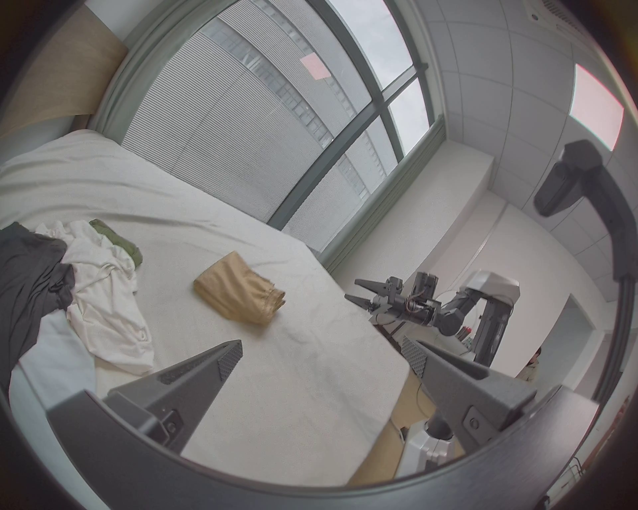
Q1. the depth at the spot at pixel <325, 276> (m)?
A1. 1.341 m from the camera.

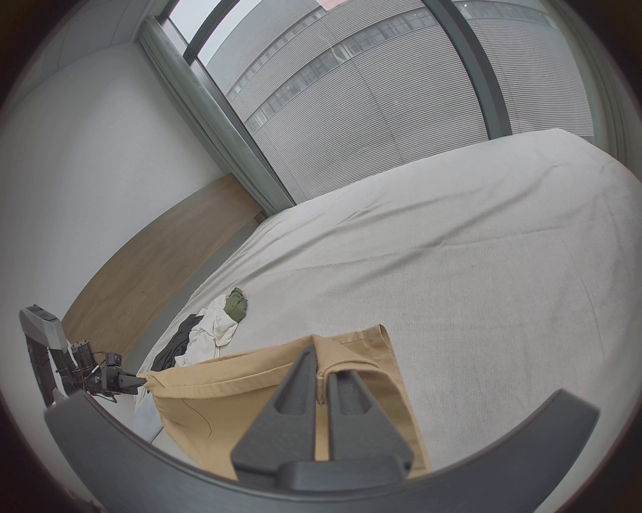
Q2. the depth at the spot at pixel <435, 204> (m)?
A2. 0.354 m from the camera.

